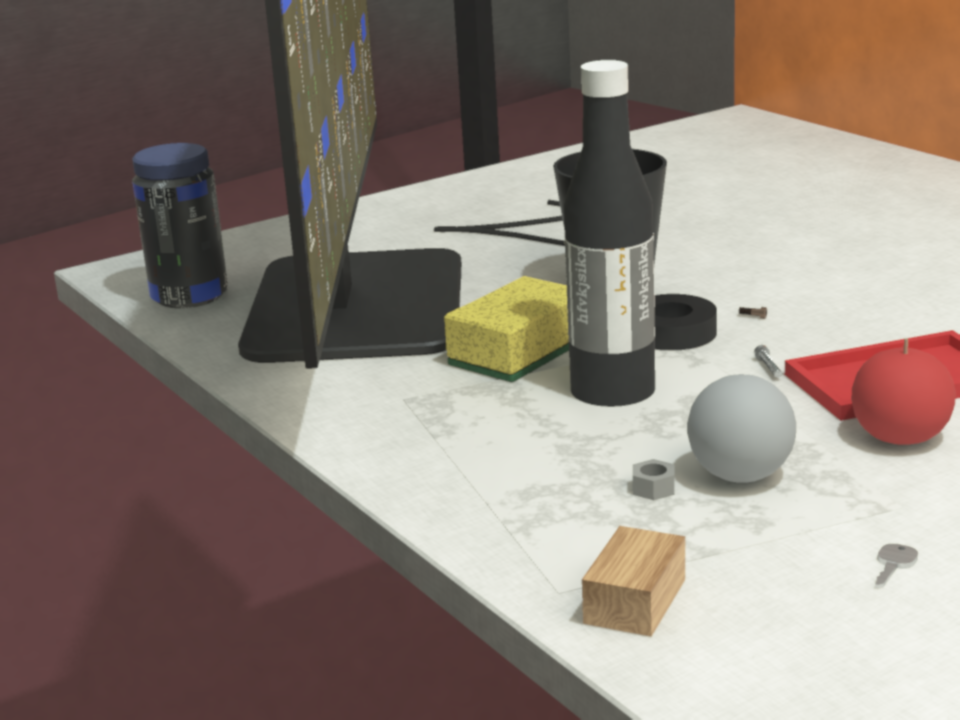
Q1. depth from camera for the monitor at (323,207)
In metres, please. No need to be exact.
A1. ~1.1m

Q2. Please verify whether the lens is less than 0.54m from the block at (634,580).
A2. no

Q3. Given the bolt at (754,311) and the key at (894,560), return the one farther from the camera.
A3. the bolt

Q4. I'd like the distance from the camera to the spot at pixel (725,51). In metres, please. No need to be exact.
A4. ~4.3m

